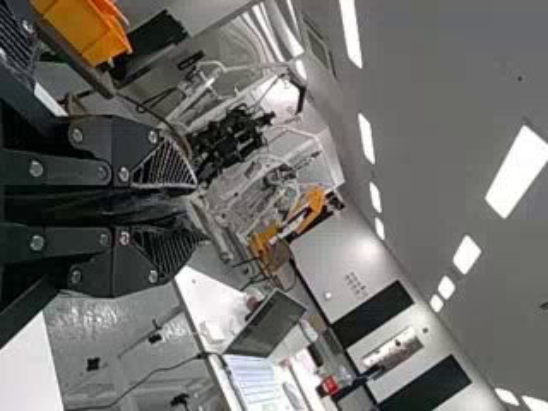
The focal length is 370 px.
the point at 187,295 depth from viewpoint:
43.6 in.
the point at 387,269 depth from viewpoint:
316.6 in.
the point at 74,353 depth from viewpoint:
67.9 in.
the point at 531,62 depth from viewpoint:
80.1 in.
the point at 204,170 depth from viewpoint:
134.9 in.
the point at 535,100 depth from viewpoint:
85.6 in.
